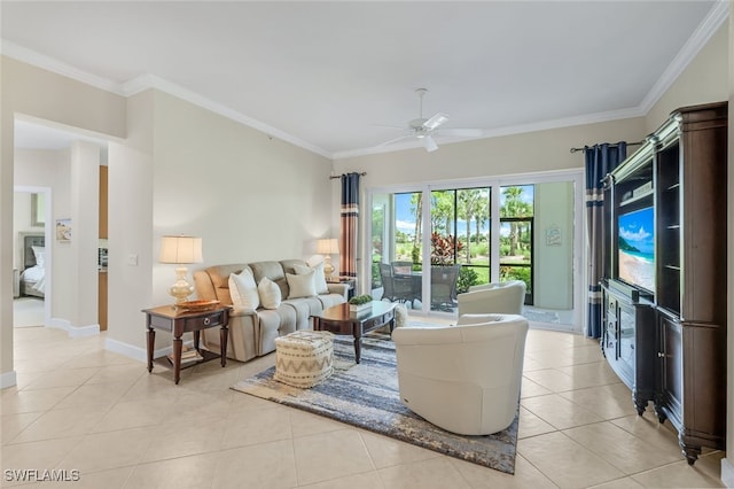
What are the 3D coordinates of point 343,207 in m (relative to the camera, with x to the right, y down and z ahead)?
(-0.44, -0.69, 6.39)

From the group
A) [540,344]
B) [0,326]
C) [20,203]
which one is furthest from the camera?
[20,203]

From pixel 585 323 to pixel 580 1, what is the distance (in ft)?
12.8

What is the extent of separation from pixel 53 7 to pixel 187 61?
3.09 ft

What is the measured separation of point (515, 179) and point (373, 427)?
4320 millimetres

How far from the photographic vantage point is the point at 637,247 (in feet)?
9.87

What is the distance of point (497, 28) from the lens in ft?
8.90

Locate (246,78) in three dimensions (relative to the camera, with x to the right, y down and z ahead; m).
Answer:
(-1.26, -1.72, 3.58)

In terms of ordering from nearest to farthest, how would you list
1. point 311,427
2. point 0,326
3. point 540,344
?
point 311,427 → point 0,326 → point 540,344

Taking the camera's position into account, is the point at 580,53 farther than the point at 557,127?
No

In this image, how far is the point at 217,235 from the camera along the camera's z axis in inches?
170

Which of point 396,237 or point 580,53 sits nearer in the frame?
point 580,53

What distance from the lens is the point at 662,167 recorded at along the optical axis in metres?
2.42

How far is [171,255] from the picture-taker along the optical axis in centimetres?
339

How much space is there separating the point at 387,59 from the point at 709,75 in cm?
265

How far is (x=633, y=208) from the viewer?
11.5 ft

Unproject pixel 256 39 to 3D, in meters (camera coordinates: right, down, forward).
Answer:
(-0.93, -1.71, 2.88)

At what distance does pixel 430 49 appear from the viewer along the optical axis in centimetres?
302

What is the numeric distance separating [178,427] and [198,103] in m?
3.45

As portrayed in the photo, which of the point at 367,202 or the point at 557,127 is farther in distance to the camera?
the point at 367,202

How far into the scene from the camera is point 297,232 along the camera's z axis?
19.0ft

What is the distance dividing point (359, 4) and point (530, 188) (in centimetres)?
392

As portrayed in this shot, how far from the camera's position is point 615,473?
195 centimetres
